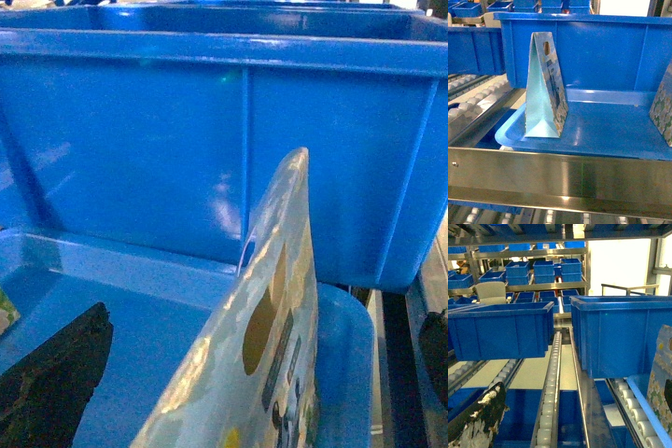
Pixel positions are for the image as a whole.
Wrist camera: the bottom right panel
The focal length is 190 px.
Which direction, left or right, aligns the end effector with the conveyor near x=548, y=388?
left
How far ahead of the fingertips, along the gripper's axis, is the conveyor near x=548, y=388? Roughly is fine.
27 centimeters
To aim at the conveyor near x=548, y=388, must I shift up or down in what my camera sees?
down
